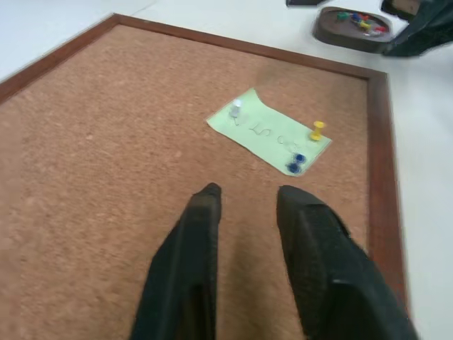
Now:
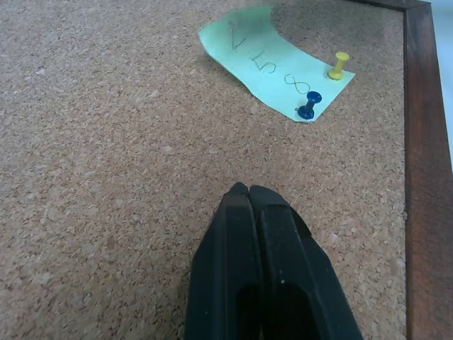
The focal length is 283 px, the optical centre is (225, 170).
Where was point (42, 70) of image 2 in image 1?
[90, 136]
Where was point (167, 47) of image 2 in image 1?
[185, 114]
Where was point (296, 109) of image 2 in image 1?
[286, 165]
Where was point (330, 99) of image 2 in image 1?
[311, 157]
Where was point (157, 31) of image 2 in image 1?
[176, 100]
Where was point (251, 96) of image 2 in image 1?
[251, 155]
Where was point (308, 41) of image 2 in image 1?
[294, 107]
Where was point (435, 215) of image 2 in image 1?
[388, 245]
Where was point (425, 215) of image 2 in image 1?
[381, 245]
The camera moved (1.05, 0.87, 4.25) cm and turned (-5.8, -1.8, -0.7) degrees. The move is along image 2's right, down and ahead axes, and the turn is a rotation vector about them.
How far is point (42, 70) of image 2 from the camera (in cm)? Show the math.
Same point in image 1: (90, 136)
Lens distortion: small
Without the rotation = (90, 136) rotated by (5.8, 1.8, 0.7) degrees = (99, 106)
Parallax in x = 99 - 42 = 57 px
Pixels from centre = 99 - 225 = -126 px
Depth = (focal length × move right - pixels from centre × move ahead) / parallax = (283 × 1.05 - (-126) × 4.25) / 57 = (297.15 - (-535.5)) / 57 = 832.65 / 57 = 14.6 cm
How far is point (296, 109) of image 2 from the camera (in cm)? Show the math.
Same point in image 1: (286, 165)
Lens distortion: small
Without the rotation = (286, 165) rotated by (5.8, 1.8, 0.7) degrees = (296, 137)
Parallax in y = 137 - 109 = 28 px
Pixels from centre = 137 - 170 = -33 px
Depth = (focal length × move down - pixels from centre × move ahead) / parallax = (283 × 0.87 - (-33) × 4.25) / 28 = (246.21 - (-140.25)) / 28 = 386.46 / 28 = 13.8 cm
